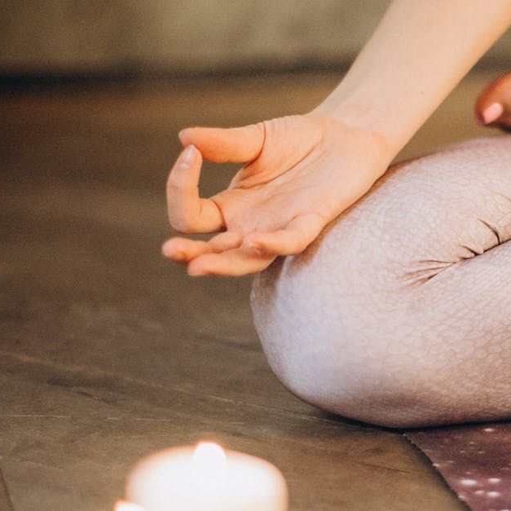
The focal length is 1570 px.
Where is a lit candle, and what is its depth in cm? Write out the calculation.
Location: (204, 482)
Opposite edges: (129, 481), (285, 482)
Apparent size = sqrt((285 - 129)^2 + (482 - 481)^2) = 156 px
Real size: about 8.3 cm
Depth = focal length * real size / apparent size = 1570 * 8.3 / 156 = 83.5 cm
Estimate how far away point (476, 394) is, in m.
0.92
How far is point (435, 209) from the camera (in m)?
0.93
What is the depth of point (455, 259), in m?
0.92
